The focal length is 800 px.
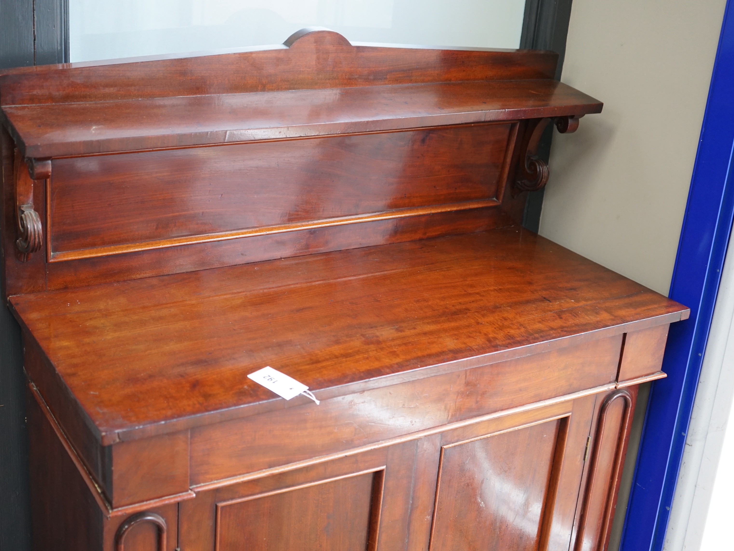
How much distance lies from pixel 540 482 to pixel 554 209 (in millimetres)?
735

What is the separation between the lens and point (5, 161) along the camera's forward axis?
4.77 ft

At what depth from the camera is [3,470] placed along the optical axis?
173cm

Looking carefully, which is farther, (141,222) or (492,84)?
(492,84)

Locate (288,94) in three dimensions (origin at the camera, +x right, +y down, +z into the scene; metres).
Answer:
(-0.16, -0.38, 1.67)

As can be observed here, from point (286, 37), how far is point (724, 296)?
109 centimetres

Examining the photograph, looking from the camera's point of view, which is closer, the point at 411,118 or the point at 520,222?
the point at 411,118

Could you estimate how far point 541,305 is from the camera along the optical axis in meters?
1.70

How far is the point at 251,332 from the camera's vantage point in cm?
148

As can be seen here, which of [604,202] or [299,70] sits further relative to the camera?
[604,202]

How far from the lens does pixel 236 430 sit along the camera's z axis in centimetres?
131

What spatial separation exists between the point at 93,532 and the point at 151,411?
0.95 feet

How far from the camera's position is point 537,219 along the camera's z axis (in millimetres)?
2197

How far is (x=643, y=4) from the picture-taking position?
1845mm

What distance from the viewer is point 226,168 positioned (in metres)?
1.65

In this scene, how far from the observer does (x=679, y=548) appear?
1.93 m

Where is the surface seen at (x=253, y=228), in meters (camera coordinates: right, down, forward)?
(-0.25, -0.10, 1.75)

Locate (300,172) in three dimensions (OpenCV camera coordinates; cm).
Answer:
(-14, -22, 175)

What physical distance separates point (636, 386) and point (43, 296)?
1.30m

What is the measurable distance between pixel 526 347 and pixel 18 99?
1035 millimetres

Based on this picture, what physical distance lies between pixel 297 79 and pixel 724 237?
3.17 feet
